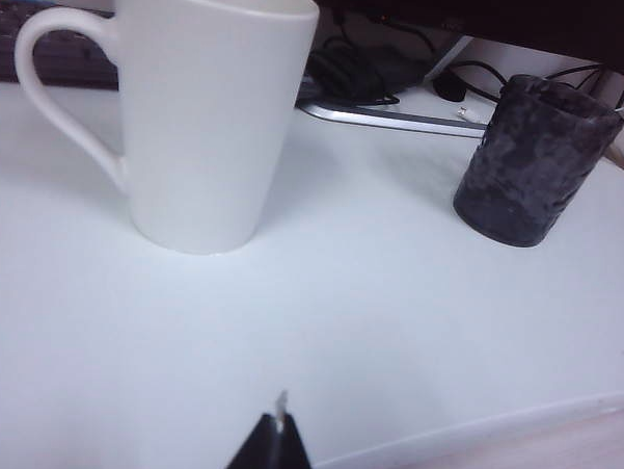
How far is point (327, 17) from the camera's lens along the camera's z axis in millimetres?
504

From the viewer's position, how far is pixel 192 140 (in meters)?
0.21

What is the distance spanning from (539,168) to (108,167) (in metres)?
0.25

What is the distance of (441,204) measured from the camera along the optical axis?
1.173 feet

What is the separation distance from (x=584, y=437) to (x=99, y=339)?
0.715ft

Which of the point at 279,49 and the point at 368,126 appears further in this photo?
the point at 368,126

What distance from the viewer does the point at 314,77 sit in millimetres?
431

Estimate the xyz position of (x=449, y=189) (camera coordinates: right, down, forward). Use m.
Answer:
(0.111, -0.036, 0.381)

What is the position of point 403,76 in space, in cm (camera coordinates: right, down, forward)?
(9.9, -17.1, 51.2)

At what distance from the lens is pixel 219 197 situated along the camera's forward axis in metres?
0.23

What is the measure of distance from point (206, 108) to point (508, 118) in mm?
199

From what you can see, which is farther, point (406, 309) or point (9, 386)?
point (406, 309)

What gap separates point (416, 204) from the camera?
1.142ft

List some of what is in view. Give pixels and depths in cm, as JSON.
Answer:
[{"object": "black cup", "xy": [530, 163], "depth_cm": 30.1}, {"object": "white cup", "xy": [208, 116], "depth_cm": 19.9}]

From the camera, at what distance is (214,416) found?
178mm

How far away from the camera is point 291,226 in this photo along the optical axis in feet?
0.94

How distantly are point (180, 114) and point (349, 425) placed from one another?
0.476ft

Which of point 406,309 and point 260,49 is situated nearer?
point 260,49
